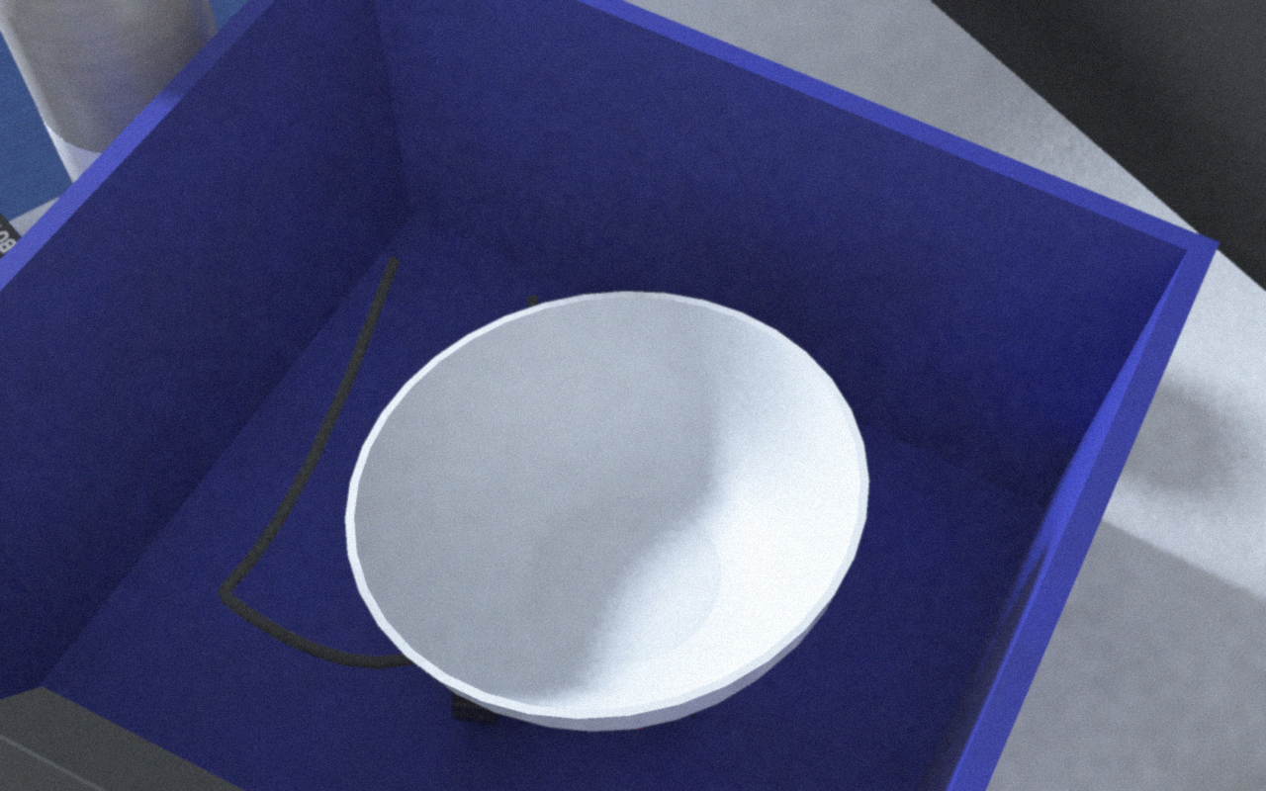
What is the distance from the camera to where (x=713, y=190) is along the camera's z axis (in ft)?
2.272

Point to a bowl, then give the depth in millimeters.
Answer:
[607, 509], 601 millimeters

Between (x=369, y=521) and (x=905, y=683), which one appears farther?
(x=905, y=683)

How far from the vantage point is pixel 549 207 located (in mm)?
772

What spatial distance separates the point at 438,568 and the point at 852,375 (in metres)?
0.272

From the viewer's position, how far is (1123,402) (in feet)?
1.764

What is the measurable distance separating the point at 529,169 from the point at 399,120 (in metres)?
0.080

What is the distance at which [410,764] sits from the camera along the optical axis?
0.685 meters

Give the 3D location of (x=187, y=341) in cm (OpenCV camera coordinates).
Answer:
(-20.5, -2.5, 68.9)

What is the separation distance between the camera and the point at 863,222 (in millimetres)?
657

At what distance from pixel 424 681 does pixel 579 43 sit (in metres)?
0.303

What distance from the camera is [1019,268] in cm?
63.0

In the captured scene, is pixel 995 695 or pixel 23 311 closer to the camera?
pixel 995 695

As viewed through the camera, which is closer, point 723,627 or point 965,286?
point 723,627

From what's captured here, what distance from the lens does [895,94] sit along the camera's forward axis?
2.973 feet

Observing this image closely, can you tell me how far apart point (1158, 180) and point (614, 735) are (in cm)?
51.8

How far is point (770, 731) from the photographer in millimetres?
696

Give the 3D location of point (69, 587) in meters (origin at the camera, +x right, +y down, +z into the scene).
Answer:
(-0.259, 0.088, 0.689)
